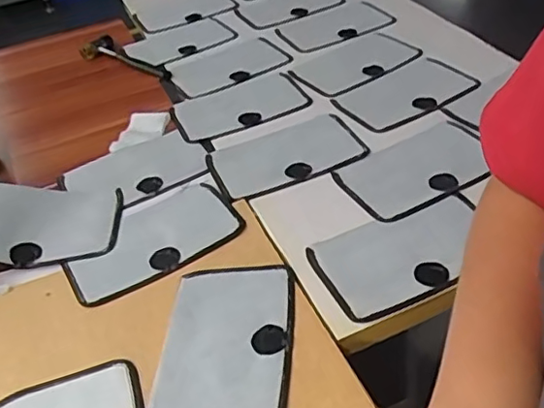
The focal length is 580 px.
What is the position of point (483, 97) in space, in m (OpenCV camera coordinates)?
(0.323, -0.163, 0.877)

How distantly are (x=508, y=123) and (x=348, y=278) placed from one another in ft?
1.192

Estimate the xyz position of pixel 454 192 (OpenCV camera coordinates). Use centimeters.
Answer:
(23.4, -1.5, 73.3)

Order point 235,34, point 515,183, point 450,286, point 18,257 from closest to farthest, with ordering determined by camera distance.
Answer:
point 515,183 → point 450,286 → point 18,257 → point 235,34

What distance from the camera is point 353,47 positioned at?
42.38 inches

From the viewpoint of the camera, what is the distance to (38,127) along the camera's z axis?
100.2cm

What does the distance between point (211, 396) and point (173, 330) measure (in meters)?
0.099

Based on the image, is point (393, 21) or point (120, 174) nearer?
point (120, 174)

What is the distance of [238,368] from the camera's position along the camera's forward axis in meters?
0.597

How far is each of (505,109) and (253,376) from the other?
1.235 feet

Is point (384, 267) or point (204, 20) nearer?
point (384, 267)

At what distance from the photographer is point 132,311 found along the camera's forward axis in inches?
26.62

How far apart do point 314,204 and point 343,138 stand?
0.143 m

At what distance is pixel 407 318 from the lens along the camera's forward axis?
2.058 feet

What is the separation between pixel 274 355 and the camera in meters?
0.596

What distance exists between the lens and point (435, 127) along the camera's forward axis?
0.850 m

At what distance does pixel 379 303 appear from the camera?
62.8 centimetres

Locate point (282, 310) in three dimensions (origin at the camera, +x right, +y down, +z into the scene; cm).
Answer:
(1.2, 11.8, 64.1)

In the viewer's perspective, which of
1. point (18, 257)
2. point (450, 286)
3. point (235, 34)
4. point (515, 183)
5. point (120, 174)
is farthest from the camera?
point (235, 34)

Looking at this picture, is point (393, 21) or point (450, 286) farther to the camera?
point (393, 21)

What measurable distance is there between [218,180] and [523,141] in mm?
574

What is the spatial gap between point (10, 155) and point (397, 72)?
0.659 metres

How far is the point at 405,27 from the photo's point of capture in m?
1.115
